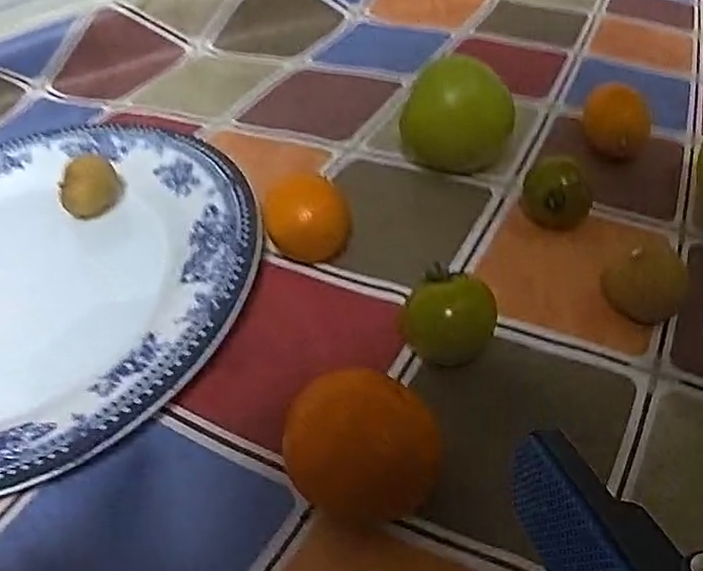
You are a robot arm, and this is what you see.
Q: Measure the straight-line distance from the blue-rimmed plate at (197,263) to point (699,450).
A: around 0.182 m
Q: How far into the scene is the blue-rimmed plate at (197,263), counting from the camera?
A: around 0.231 m
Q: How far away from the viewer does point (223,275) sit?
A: around 0.221 m
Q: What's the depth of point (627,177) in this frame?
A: around 0.269 m
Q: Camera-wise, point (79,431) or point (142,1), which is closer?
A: point (79,431)
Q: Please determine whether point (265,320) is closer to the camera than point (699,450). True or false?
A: false
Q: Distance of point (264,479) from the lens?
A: around 0.178 m
